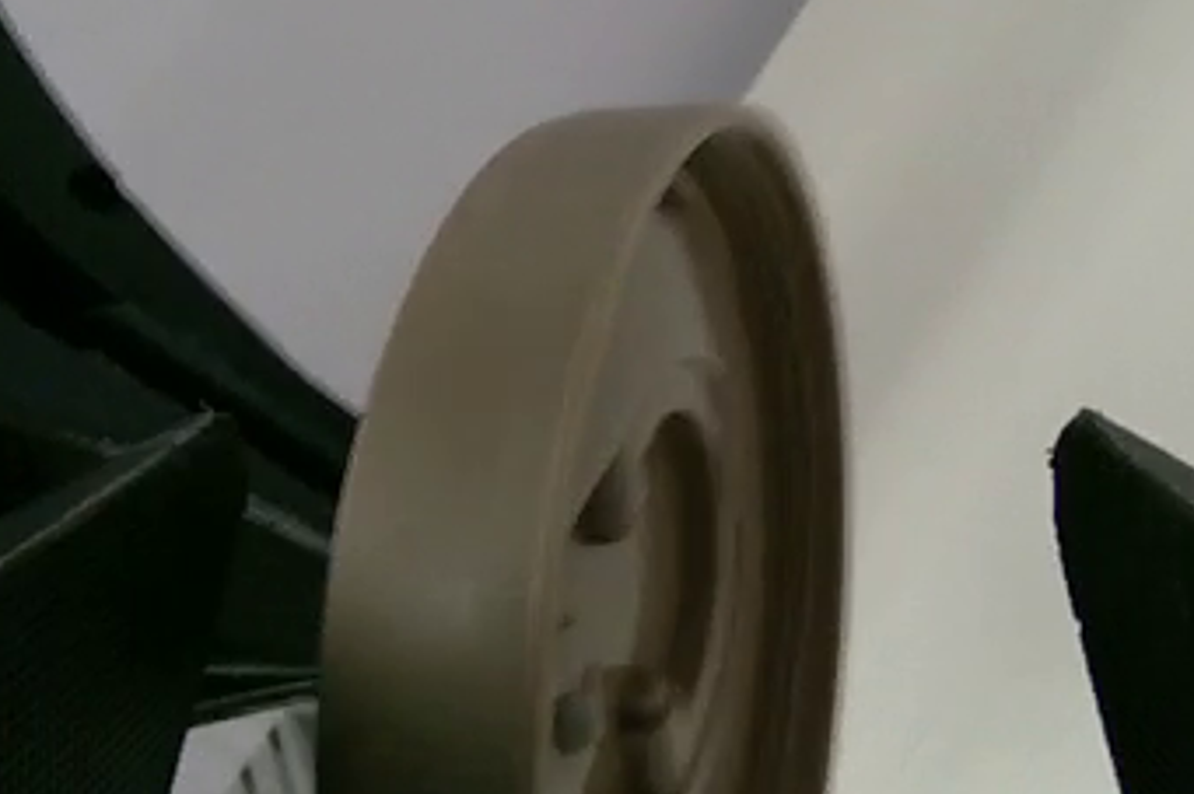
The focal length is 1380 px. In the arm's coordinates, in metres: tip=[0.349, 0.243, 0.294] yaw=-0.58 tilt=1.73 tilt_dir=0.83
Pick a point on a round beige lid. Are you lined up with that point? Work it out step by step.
Round beige lid: pixel (586, 596)
Where the gripper would land if it went straight down: (641, 442)
Offset right in the image ≈ -0.008 m
Offset up in the image ≈ -0.016 m
Image right, in the arm's axes = (cos(yaw), sin(yaw)) = (cos(-0.58), sin(-0.58)) = (0.836, -0.548)
Image up, in the arm's axes = (-sin(yaw), cos(yaw)) = (0.548, 0.836)
Move = offset right × image right + offset up × image up = -0.008 × (0.836, -0.548) + (-0.016) × (0.548, 0.836) = (-0.015, -0.009) m
Goal = tip + move = (0.349, 0.243) + (-0.015, -0.009) = (0.334, 0.234) m
Distance to move = √((-0.015)² + (-0.009)²) = 0.017 m
Lined up (within 0.02 m)? 0.017 < 0.02, so yes
